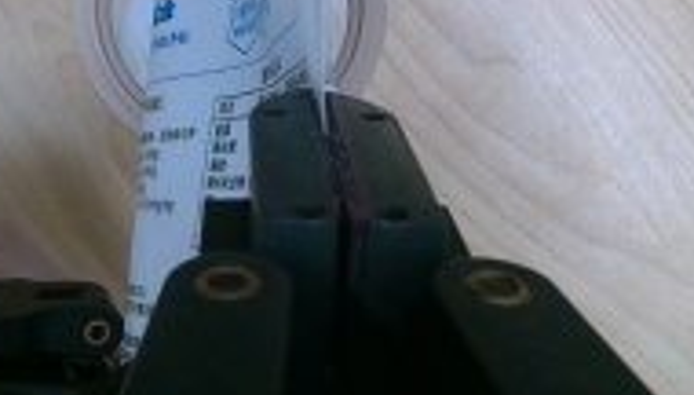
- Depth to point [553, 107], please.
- 30.5 centimetres
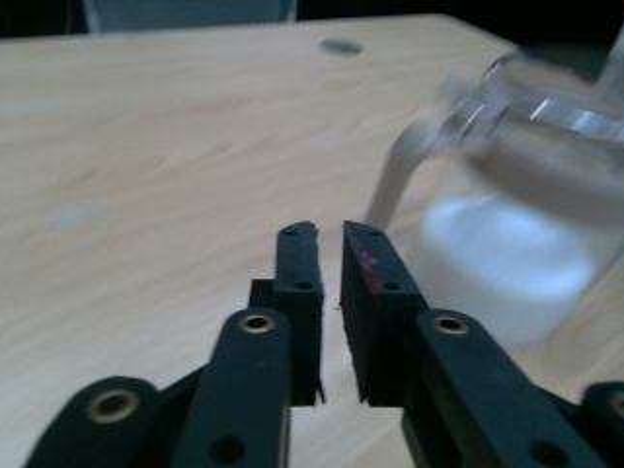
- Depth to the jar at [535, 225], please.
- 15.8 centimetres
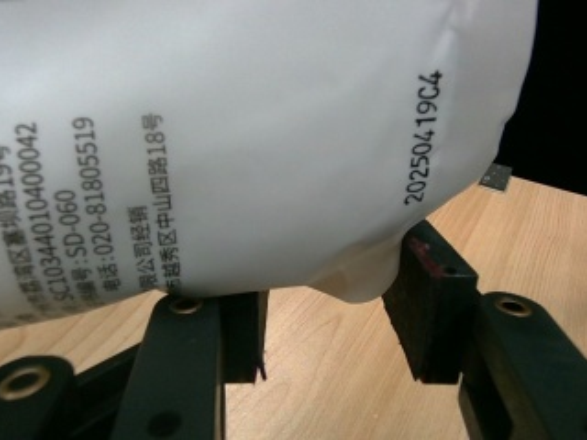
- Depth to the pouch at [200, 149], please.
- 5.3 centimetres
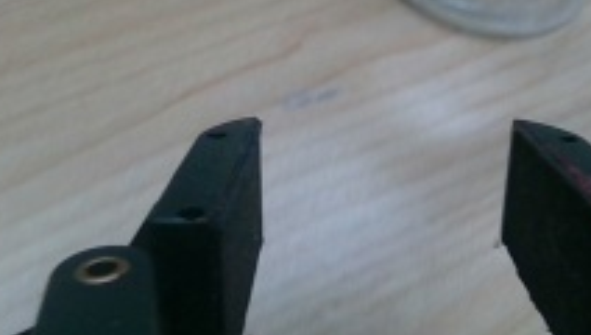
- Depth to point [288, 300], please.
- 14.3 centimetres
